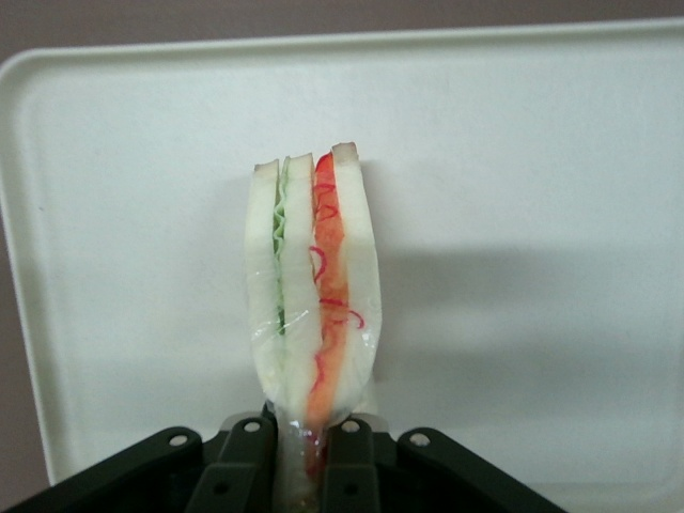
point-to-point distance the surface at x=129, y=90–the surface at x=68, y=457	22cm
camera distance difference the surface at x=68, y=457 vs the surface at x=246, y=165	3cm
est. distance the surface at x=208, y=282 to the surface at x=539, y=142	19cm
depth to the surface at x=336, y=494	8cm
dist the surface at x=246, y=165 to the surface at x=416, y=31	11cm
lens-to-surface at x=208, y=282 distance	23cm
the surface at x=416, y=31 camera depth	21cm
